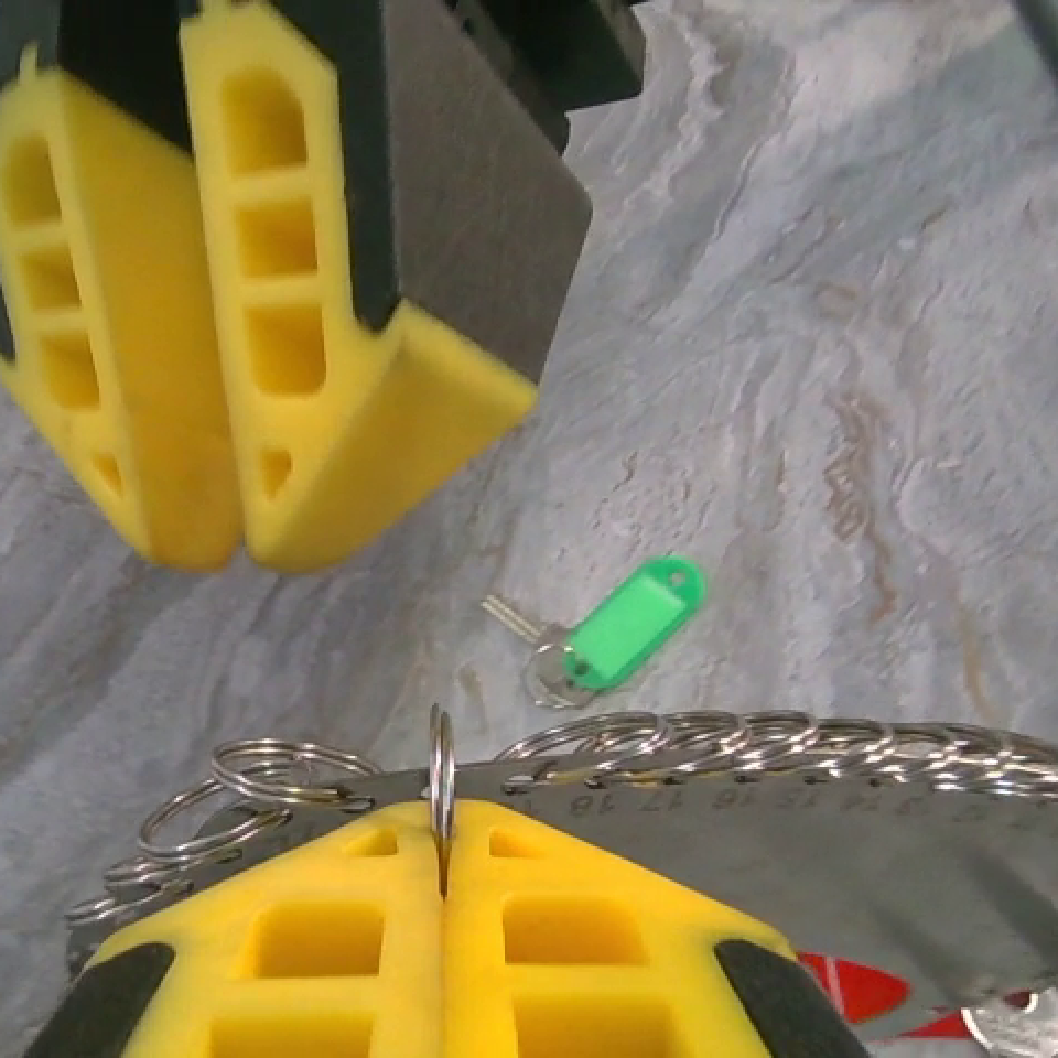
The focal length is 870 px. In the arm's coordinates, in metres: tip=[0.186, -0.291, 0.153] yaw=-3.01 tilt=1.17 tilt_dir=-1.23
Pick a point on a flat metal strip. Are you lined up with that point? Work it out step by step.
Flat metal strip: pixel (946, 827)
Going straight down, the gripper lands at: (712, 1041)
Error right in the picture ≈ 0.052 m
Error up in the picture ≈ 0.009 m
Picture right, in the arm's axes = (cos(yaw), sin(yaw)) = (cos(-3.01), sin(-3.01)) = (-0.991, -0.131)
Picture up, in the arm's axes = (-sin(yaw), cos(yaw)) = (0.131, -0.991)
Move = error right × picture right + error up × picture up = 0.052 × (-0.991, -0.131) + 0.009 × (0.131, -0.991) = (-0.050, -0.016) m
Target = tip + move = (0.186, -0.291) + (-0.050, -0.016) = (0.136, -0.307) m
Length of the move = √((-0.050)² + (-0.016)²) = 0.052 m
Lined up (within 0.02 m)? 0.052 ≥ 0.02, so no
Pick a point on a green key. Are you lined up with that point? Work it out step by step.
Green key: pixel (635, 620)
Going straight down, the gripper lands at: (712, 1041)
Error right in the picture ≈ 0.001 m
Error up in the picture ≈ 0.105 m
Picture right, in the arm's axes = (cos(yaw), sin(yaw)) = (cos(-3.01), sin(-3.01)) = (-0.991, -0.131)
Picture up, in the arm's axes = (-sin(yaw), cos(yaw)) = (0.131, -0.991)
Move = error right × picture right + error up × picture up = 0.001 × (-0.991, -0.131) + 0.105 × (0.131, -0.991) = (0.013, -0.104) m
Target = tip + move = (0.186, -0.291) + (0.013, -0.104) = (0.199, -0.395) m
Length of the move = √(0.013² + (-0.104)²) = 0.105 m
Lined up (within 0.02 m)? 0.105 ≥ 0.02, so no
